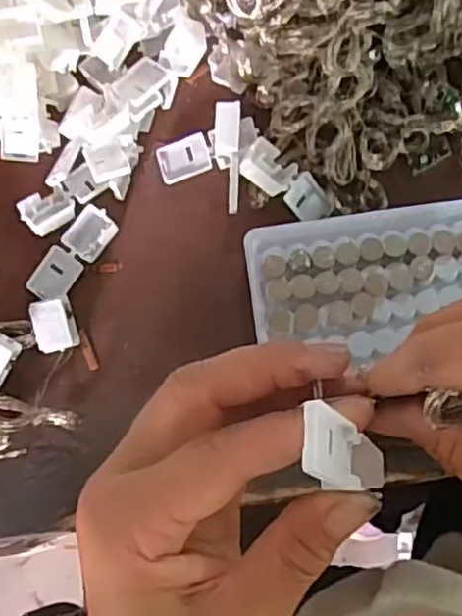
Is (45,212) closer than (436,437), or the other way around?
(436,437)

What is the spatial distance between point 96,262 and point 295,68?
143 millimetres

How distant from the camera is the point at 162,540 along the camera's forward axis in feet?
0.639

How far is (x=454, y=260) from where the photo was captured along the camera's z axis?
331 millimetres

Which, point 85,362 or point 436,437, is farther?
point 85,362

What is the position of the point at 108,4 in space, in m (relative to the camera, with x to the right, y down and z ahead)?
(-0.062, -0.154, 0.347)

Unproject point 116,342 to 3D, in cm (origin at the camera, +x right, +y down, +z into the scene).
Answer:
(-6.0, 1.8, 35.3)

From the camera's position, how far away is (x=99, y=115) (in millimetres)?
357

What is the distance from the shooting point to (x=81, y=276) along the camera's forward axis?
35.8cm

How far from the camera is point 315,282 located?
0.330 meters

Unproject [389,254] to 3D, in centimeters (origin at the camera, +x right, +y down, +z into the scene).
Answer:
(7.6, -2.6, 32.9)

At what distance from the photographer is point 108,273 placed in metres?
0.361

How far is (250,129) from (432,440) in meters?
0.215

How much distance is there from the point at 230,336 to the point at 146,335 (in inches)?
1.72

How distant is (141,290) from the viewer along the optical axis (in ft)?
1.180

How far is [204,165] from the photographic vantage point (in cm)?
36.5

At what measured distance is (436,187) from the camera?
0.363 metres

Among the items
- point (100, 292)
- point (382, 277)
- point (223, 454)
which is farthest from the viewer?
point (100, 292)

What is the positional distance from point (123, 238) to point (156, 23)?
11.6 cm

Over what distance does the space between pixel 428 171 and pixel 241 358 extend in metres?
0.200

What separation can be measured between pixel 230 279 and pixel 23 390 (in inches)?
4.80

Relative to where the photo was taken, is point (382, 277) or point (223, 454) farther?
point (382, 277)

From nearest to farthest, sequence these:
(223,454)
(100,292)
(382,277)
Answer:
(223,454) < (382,277) < (100,292)
